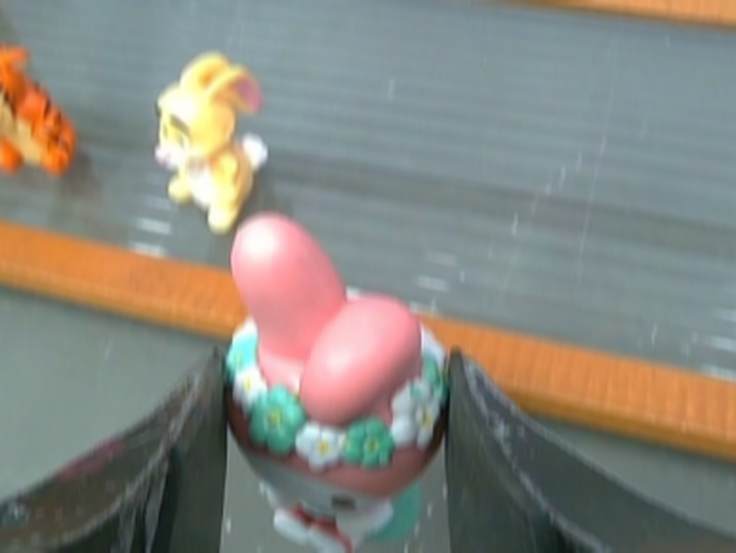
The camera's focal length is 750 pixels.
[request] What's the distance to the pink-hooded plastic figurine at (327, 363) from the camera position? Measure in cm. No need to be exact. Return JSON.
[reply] {"result_cm": 12}
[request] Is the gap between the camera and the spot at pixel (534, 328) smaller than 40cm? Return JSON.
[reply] {"result": true}
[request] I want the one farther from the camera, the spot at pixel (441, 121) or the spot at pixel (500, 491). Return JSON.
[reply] {"result": "spot at pixel (441, 121)"}
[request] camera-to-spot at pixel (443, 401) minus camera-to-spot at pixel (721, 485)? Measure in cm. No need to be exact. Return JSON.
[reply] {"result_cm": -7}
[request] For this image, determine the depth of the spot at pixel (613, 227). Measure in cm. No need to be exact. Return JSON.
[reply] {"result_cm": 26}
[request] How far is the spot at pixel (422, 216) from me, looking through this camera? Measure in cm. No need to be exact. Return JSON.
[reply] {"result_cm": 26}
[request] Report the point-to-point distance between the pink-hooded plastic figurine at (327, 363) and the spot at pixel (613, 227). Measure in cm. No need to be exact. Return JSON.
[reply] {"result_cm": 16}
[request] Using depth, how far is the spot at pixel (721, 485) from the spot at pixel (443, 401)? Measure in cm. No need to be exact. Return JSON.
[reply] {"result_cm": 12}
